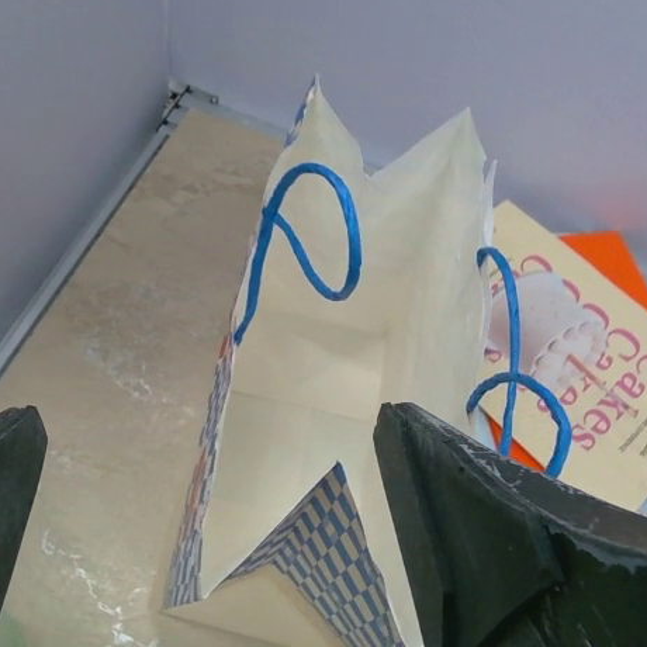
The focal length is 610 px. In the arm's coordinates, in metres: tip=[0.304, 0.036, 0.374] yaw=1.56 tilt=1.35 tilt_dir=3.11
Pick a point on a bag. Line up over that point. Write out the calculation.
Bag: at (266, 470)
Where the gripper would land: (186, 582)
Error right in the image ≈ 0.063 m
Error up in the image ≈ 0.088 m
Image right, in the arm's axes = (cos(yaw), sin(yaw)) = (cos(1.56), sin(1.56)) = (0.011, 1.000)
Image up, in the arm's axes = (-sin(yaw), cos(yaw)) = (-1.000, 0.011)
Move = error right × image right + error up × image up = 0.063 × (0.011, 1.000) + 0.088 × (-1.000, 0.011) = (-0.087, 0.064) m
Target = tip + move = (0.304, 0.036) + (-0.087, 0.064) = (0.217, 0.100) m
Length of the move = √((-0.087)² + 0.064²) = 0.108 m
Lined up to begin with (within 0.02 m)? 0.108 ≥ 0.02, so no
